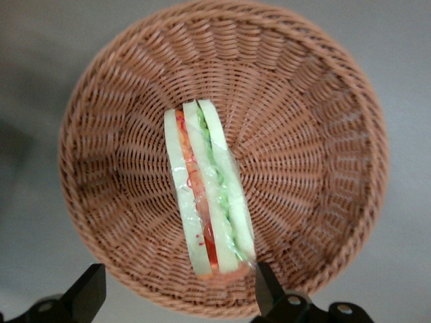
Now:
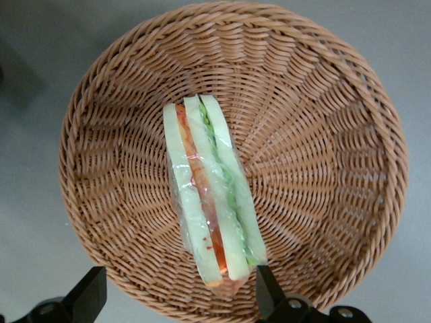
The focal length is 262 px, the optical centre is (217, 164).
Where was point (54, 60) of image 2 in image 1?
[37, 116]
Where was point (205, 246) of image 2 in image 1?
moved
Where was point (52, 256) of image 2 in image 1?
hidden
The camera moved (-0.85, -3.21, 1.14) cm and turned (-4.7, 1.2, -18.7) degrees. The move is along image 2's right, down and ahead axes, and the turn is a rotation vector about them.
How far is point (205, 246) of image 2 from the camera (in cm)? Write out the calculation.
Same point in image 1: it moved, so can't triangulate
Depth by eye ≈ 18.2 cm
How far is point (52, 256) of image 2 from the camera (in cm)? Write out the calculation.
Same point in image 1: hidden, so can't triangulate
Depth by eye ≈ 32.8 cm
